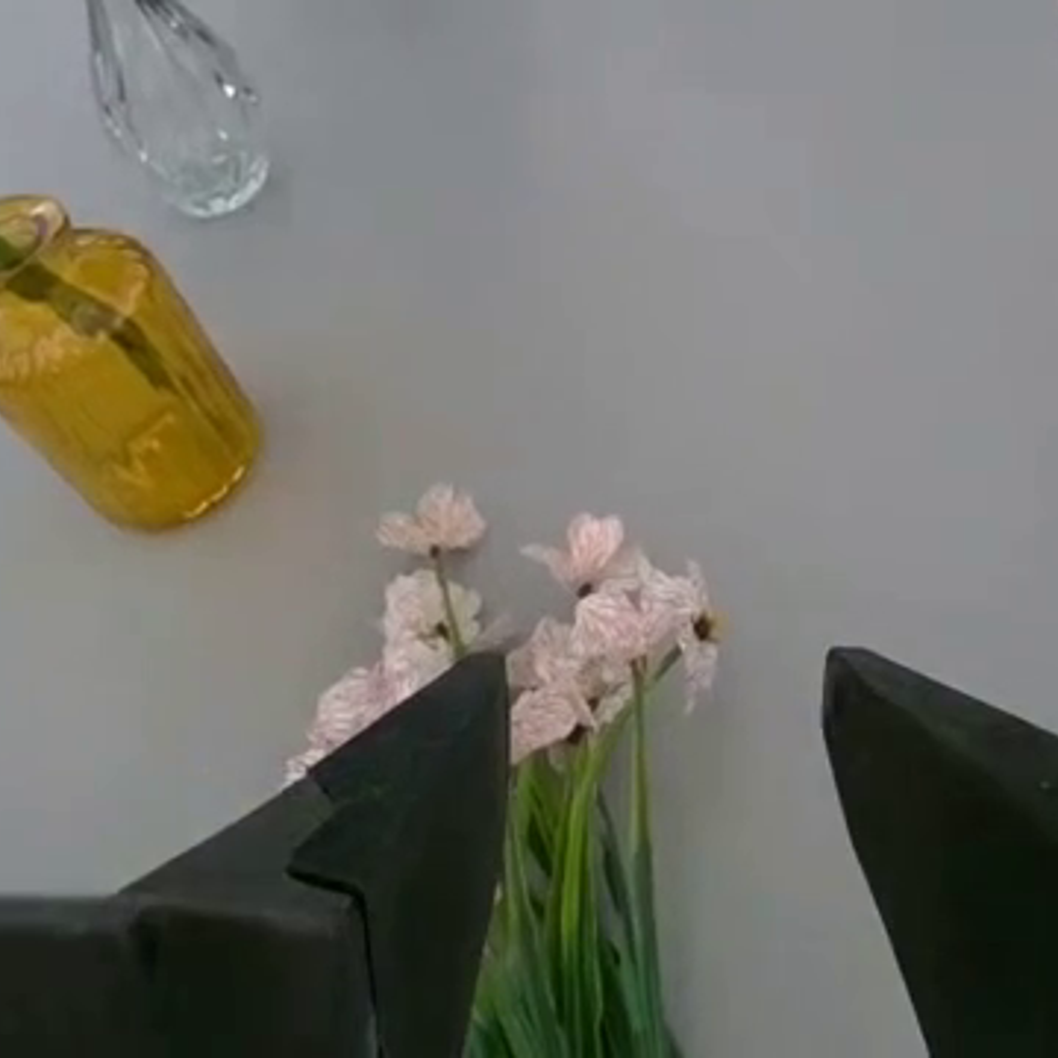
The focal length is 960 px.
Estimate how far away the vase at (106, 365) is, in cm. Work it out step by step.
Real size ~ 8.8 cm
Opposite edges: (9, 268), (230, 488)
Size in pixels = sqrt((230 - 9)**2 + (488 - 268)**2) = 312 px
Depth = focal length * real size / size in pixels = 960 * 8.8 / 312 = 27.1 cm
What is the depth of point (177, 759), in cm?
26.1
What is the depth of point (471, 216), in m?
0.368
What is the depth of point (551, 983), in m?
0.202
